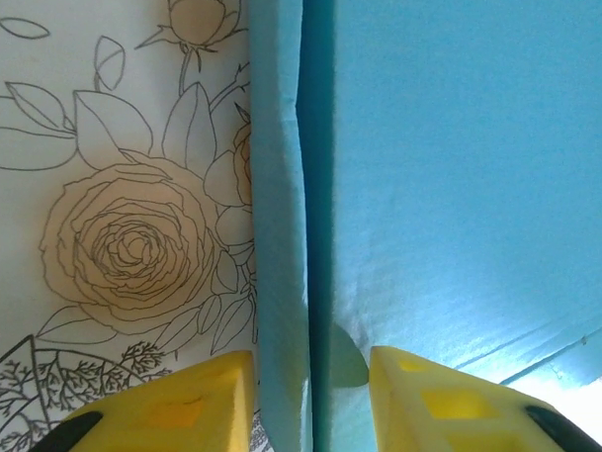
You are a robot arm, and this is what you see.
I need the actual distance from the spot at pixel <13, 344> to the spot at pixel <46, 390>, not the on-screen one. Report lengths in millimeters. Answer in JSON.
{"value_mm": 13}
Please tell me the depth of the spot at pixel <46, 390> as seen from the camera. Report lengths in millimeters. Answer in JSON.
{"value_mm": 87}
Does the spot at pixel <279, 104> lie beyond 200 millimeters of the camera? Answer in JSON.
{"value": false}
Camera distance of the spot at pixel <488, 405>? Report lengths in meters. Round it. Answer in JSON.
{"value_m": 0.06}
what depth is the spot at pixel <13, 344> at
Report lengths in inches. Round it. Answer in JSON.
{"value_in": 3}
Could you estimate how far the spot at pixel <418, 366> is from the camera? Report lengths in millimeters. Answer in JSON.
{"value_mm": 79}
